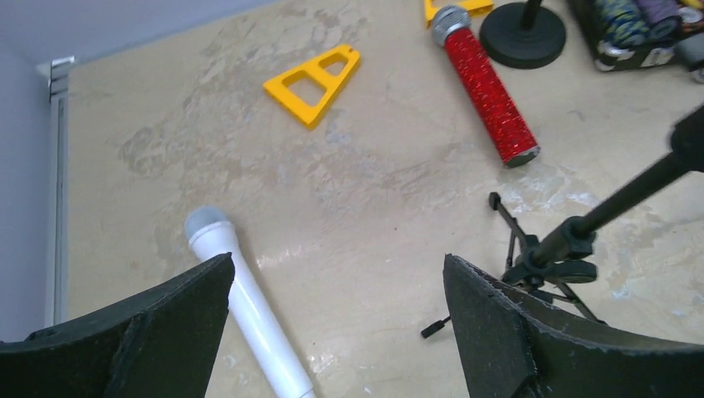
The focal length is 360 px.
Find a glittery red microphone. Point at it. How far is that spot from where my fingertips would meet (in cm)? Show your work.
Where the fingertips would meet: pixel (338, 260), depth ≈ 14.8 cm
Glittery red microphone: pixel (509, 133), depth ≈ 38.3 cm
Ahead = object depth − fingertip depth = 38.3 − 14.8 = 23.5 cm
Right of the fingertips ≈ 17.1 cm
Down from the fingertips ≈ -9.9 cm
Straight-line distance = √(ahead² + right² + down²) = √(23.5² + 17.1² + (-9.9)²) = 30.7 cm
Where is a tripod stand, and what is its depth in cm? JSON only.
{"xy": [555, 269], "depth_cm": 21.0}
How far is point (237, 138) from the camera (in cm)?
45.8
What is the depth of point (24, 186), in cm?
45.8
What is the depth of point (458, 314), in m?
0.126
